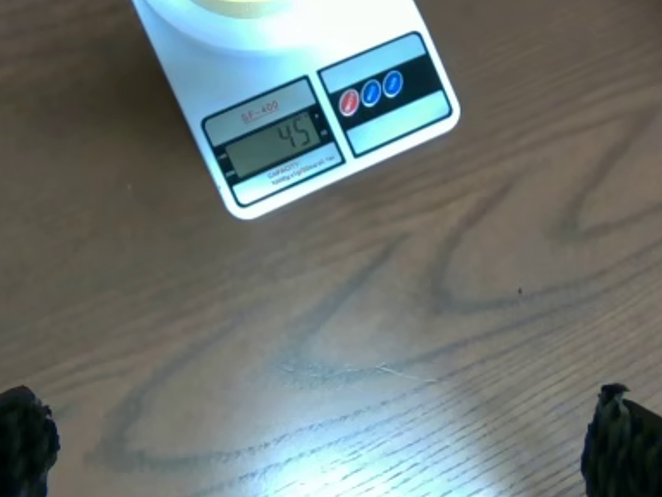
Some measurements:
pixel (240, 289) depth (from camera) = 329 mm
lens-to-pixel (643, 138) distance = 366 mm
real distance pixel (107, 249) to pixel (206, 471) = 139 mm
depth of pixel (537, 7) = 364 mm
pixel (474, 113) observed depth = 354 mm
